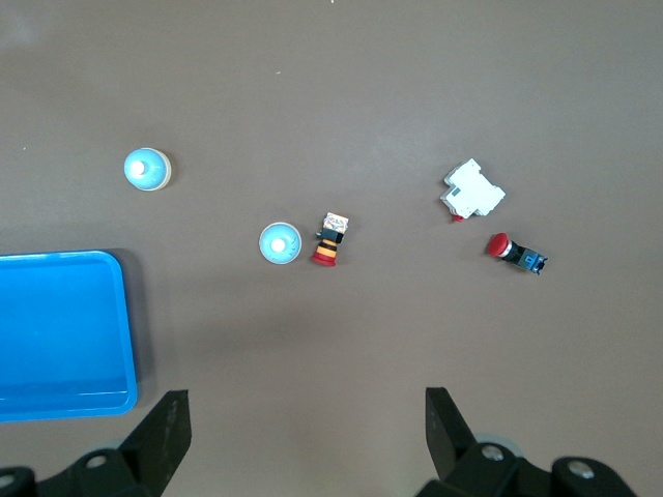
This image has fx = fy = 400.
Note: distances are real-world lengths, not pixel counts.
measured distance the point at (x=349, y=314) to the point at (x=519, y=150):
35.8 centimetres
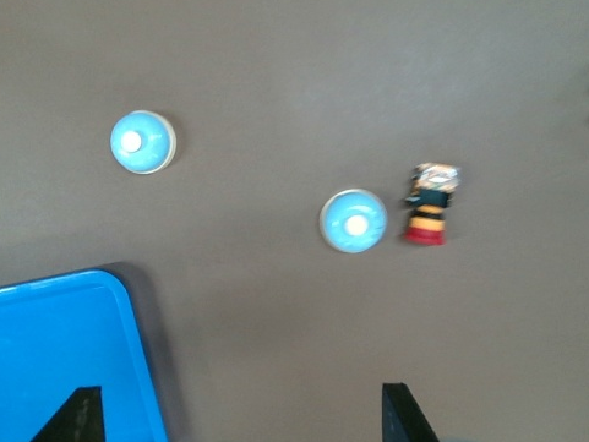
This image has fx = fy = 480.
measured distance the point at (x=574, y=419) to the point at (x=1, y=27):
72.6 centimetres
